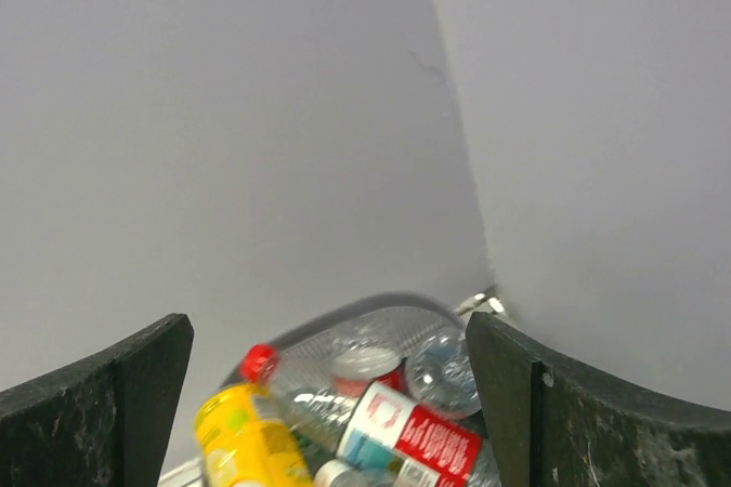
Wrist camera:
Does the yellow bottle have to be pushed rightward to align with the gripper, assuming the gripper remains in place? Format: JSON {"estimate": true}
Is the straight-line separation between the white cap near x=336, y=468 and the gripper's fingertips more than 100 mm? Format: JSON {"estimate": true}
